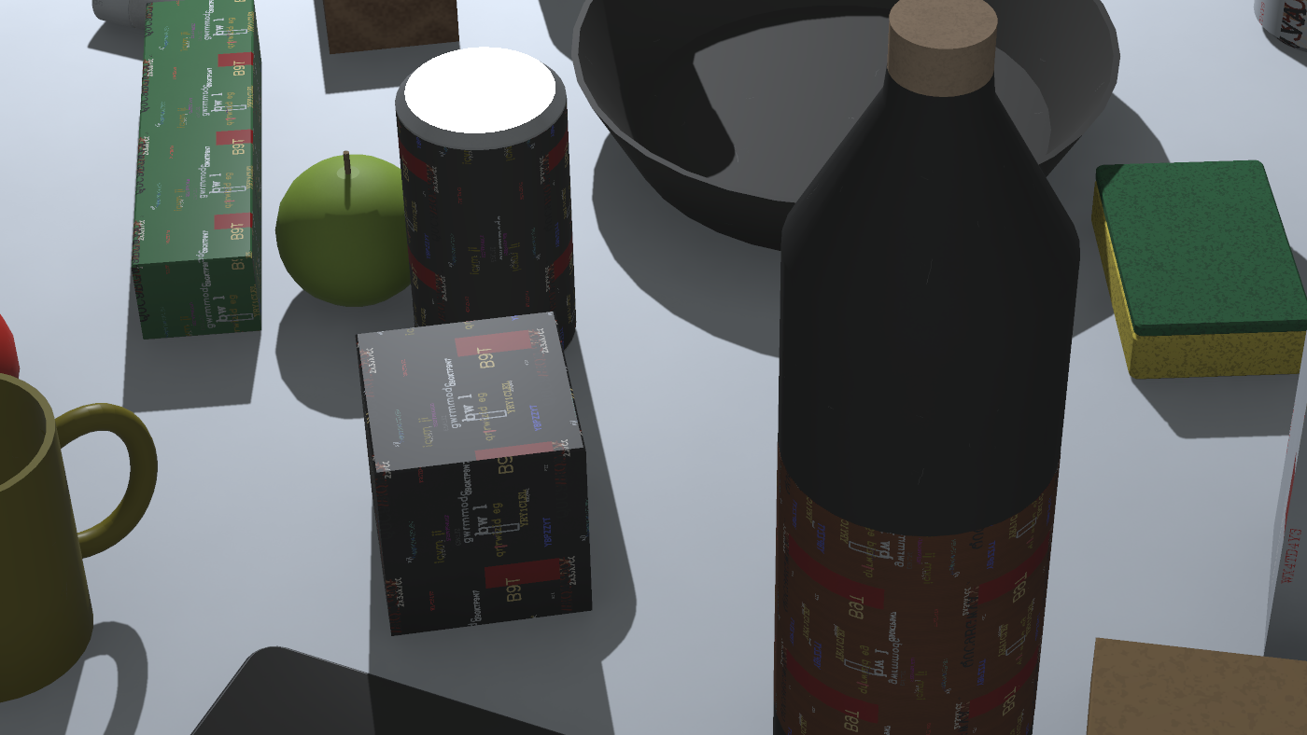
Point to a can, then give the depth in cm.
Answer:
(486,188), 110.4 cm

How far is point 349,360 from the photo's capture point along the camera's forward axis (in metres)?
1.181

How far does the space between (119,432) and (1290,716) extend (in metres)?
0.424

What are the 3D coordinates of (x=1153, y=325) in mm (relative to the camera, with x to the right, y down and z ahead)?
(197, -16, 1145)

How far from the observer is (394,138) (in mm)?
1300

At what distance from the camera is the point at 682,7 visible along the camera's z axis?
1.346 m

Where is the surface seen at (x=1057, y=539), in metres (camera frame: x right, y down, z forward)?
(0.152, 0.065, 1.094)

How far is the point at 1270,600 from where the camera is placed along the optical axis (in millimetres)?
1048

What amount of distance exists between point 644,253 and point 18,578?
1.101 feet

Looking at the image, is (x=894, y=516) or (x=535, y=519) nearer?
(x=894, y=516)

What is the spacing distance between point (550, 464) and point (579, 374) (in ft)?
0.515

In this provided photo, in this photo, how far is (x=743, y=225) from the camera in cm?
122.0

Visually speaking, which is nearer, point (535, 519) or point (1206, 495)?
point (535, 519)

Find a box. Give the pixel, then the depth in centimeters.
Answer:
(476, 473), 101.5 centimeters

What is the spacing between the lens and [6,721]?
1031 millimetres

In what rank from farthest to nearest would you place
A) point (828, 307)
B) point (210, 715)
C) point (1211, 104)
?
1. point (1211, 104)
2. point (210, 715)
3. point (828, 307)

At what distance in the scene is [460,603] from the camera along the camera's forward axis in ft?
3.459

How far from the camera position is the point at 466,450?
1.016 m

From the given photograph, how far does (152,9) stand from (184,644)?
36.9cm
